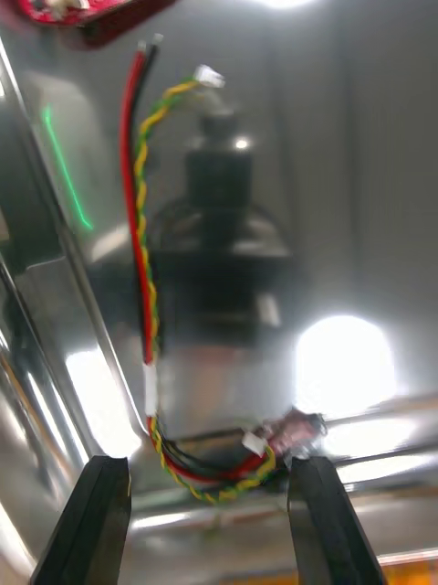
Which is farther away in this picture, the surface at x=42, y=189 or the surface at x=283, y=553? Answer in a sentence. The more distant is the surface at x=283, y=553.
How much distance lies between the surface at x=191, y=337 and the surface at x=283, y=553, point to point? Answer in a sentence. I get 0.10 m.
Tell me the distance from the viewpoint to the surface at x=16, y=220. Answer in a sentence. The camera is 0.12 m from the surface at x=16, y=220.
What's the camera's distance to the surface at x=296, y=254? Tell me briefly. Somewhere near 0.12 m.
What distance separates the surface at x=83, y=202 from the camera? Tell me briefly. About 0.12 m.
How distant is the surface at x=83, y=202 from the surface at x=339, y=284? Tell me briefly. Estimated: 0.09 m.
